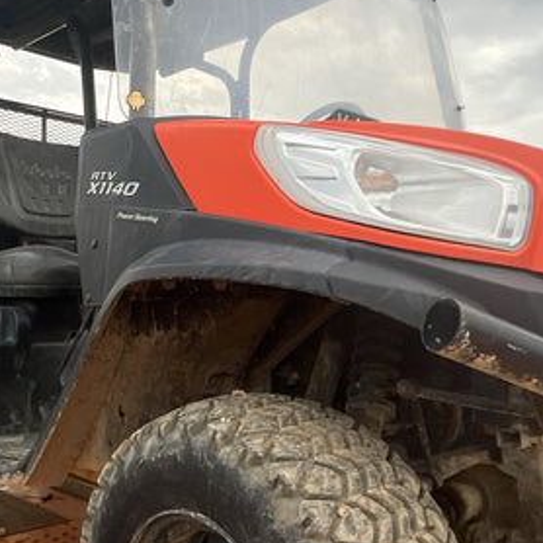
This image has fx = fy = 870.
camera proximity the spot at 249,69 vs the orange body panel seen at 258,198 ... The orange body panel seen at 258,198.
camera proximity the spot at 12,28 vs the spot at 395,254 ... The spot at 395,254.
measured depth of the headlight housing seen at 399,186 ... 101.9 cm.
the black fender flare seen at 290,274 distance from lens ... 97.2 cm.
